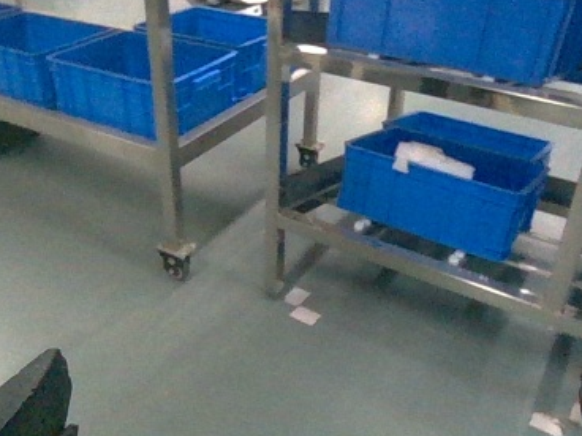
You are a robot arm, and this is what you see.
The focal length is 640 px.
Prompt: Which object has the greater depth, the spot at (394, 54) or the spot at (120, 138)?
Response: spot at (120, 138)

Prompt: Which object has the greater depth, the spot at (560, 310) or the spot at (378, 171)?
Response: spot at (378, 171)

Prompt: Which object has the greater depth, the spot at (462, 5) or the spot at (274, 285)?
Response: spot at (274, 285)

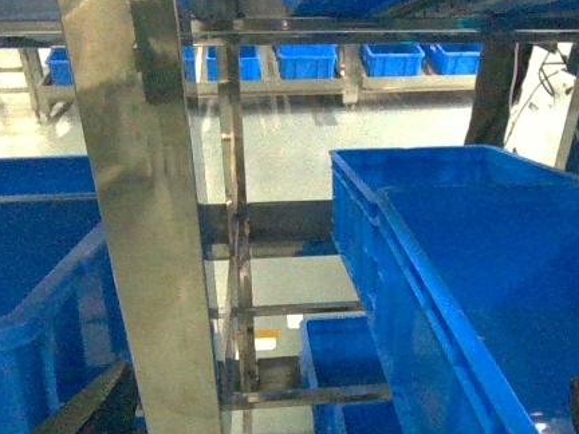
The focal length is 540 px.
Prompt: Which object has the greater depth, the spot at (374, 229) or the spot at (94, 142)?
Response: spot at (374, 229)

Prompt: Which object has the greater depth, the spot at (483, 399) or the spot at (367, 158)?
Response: spot at (367, 158)

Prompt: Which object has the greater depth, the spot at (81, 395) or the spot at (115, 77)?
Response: spot at (115, 77)

